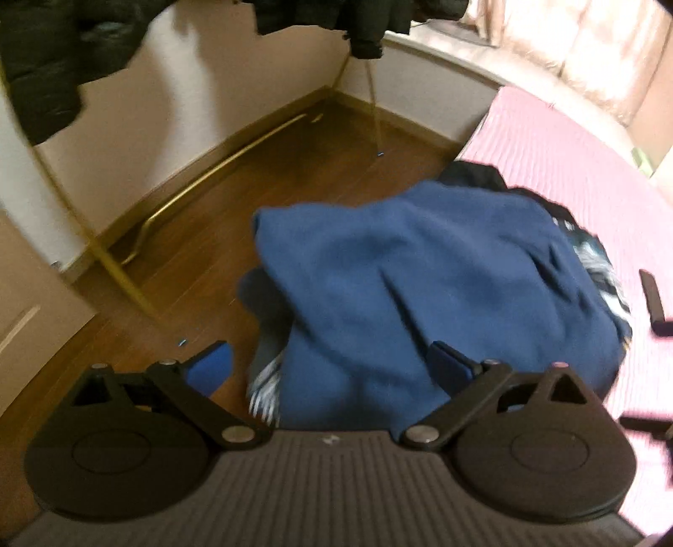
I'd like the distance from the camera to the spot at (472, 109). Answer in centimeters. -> 128.0 centimetres
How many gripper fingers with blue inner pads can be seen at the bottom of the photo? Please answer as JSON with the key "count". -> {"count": 2}
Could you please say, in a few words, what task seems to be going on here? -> Handling or tidying clothes
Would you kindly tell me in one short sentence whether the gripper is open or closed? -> The gripper is open.
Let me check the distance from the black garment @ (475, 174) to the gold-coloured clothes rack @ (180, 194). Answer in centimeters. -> 114.9 centimetres
